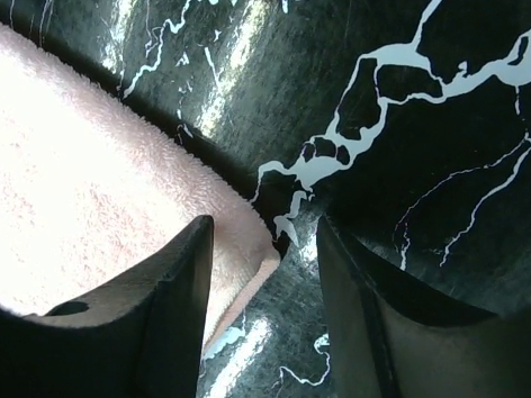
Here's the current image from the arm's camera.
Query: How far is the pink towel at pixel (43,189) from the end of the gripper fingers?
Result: 11.0 centimetres
